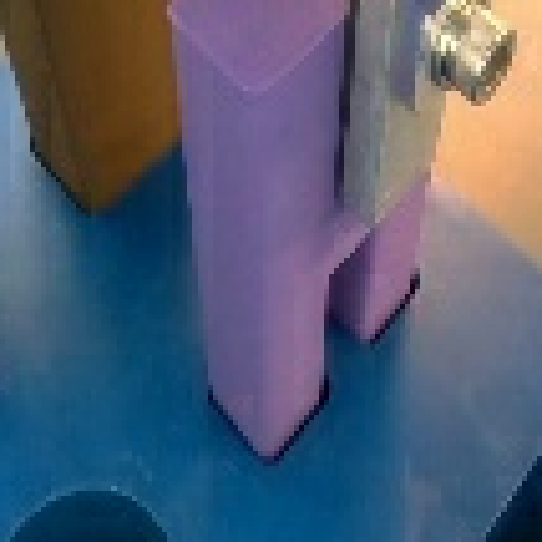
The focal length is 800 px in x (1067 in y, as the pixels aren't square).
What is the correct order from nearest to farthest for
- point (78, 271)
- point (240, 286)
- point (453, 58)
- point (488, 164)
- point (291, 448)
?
point (453, 58)
point (240, 286)
point (291, 448)
point (78, 271)
point (488, 164)

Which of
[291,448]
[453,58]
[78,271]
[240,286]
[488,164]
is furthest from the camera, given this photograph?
[488,164]

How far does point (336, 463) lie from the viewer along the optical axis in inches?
7.01

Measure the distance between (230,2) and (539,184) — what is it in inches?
6.89

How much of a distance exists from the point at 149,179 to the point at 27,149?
1.41 inches

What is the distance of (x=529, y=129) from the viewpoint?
0.29 metres

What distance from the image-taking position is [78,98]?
188mm

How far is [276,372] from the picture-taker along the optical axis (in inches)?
6.66

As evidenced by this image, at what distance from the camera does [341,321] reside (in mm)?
193

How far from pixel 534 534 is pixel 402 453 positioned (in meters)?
0.05

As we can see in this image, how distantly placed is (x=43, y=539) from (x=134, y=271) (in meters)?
0.05

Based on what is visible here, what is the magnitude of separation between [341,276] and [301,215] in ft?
0.14

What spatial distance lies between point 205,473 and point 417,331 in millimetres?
57

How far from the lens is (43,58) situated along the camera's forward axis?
0.594 feet

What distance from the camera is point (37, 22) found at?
6.85 inches

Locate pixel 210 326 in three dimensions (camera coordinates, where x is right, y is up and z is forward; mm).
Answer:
(-13, -9, 176)

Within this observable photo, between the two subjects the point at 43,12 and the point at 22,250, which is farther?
the point at 22,250

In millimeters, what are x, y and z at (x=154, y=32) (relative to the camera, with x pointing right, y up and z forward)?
(-29, 44, 196)

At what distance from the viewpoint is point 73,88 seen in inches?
7.27

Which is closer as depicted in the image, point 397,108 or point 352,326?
point 397,108

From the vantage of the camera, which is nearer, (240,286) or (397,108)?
(397,108)

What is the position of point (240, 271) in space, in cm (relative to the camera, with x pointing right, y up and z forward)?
(-0.6, 0.0, 15.4)

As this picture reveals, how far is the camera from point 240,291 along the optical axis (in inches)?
6.19
